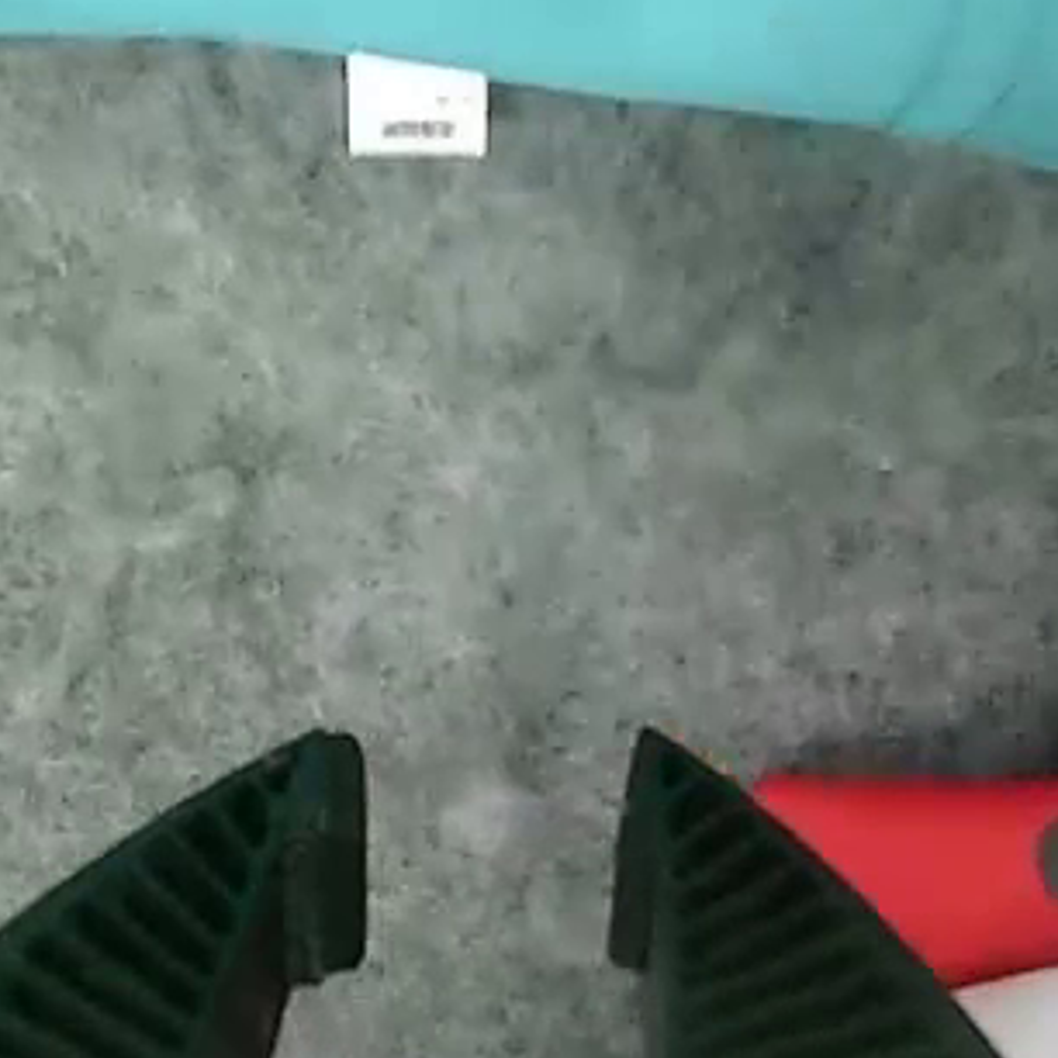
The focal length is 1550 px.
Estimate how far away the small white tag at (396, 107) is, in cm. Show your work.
Physical span ≈ 1.3 cm
Edges: (347, 107), (485, 107)
Span in the image = 485 - 347 = 138 px
Depth = focal length × physical span / span in the image = 1550 × 1.3 / 138 = 14.6 cm
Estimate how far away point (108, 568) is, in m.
0.175
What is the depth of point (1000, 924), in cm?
17.1
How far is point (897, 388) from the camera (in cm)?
17.2
